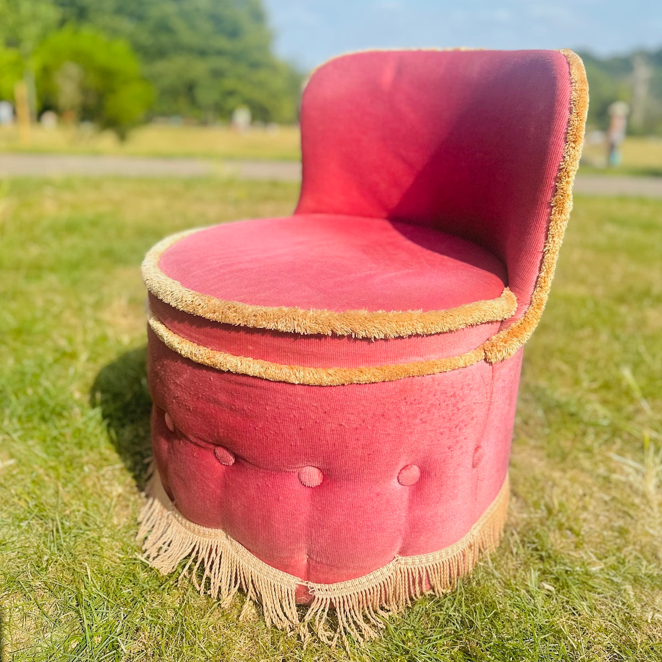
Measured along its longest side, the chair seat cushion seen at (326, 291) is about 15in.
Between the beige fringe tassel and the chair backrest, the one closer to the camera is the beige fringe tassel.
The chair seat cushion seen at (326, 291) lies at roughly 37in from the camera.
